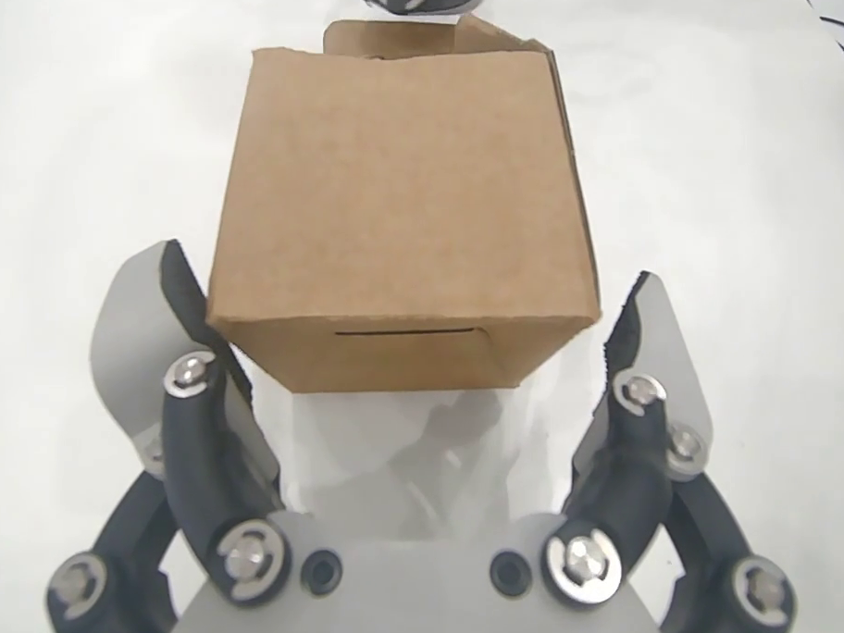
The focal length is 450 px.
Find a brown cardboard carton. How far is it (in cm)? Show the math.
Position in the image: (405, 231)
Opposite edges: (223, 210), (582, 200)
Span in the image = sqrt((582 - 223)**2 + (210 - 200)**2) = 359 px
Real span ~ 8.1 cm
Depth = focal length * real span / span in the image = 450 * 8.1 / 359 = 10.2 cm
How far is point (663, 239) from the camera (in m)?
0.189
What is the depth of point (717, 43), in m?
0.250
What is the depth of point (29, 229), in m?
0.182
